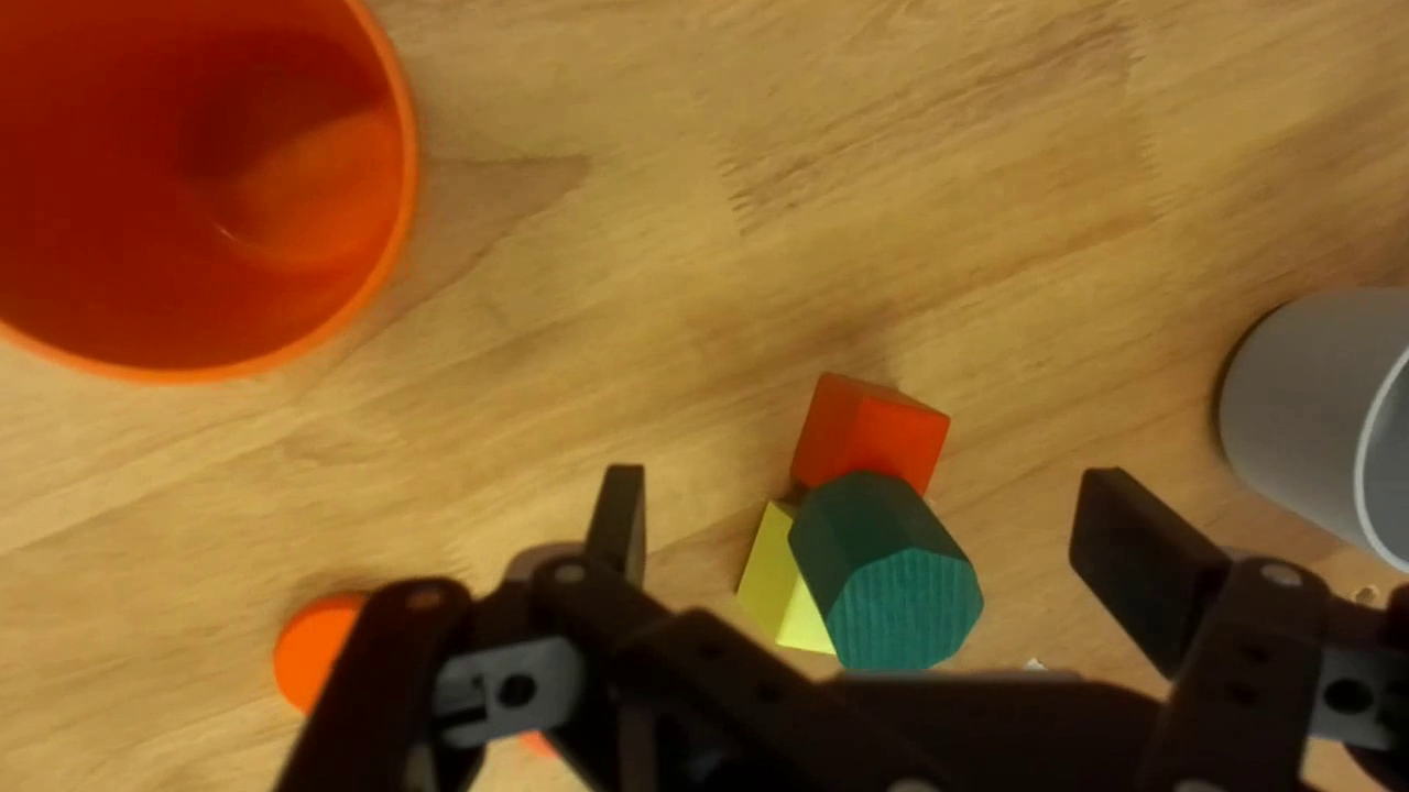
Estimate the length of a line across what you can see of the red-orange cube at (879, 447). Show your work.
True size ≈ 4.0 cm
Edges: (805, 423), (935, 466)
Size in pixels = √((935 - 805)² + (466 - 423)²) = 137 px
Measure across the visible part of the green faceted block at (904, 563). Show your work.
True size ≈ 3.6 cm
Edges: (816, 602), (954, 541)
Size in pixels = √((954 - 816)² + (602 - 541)²) = 151 px
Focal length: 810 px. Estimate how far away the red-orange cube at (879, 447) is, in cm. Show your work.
Depth = focal length · true size / size in pixels = 810 · 4.0 / 137 = 23.6 cm
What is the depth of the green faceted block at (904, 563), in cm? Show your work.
Depth = focal length · true size / size in pixels = 810 · 3.6 / 151 = 19.3 cm
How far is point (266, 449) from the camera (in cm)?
21.6
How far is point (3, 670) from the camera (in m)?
0.214
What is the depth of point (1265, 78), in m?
0.257
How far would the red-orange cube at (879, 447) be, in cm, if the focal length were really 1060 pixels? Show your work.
Depth = focal length · true size / size in pixels = 1060 · 4.0 / 137 = 30.9 cm
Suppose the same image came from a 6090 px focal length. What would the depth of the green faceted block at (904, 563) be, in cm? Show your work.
Depth = focal length · true size / size in pixels = 6090 · 3.6 / 151 = 145.2 cm
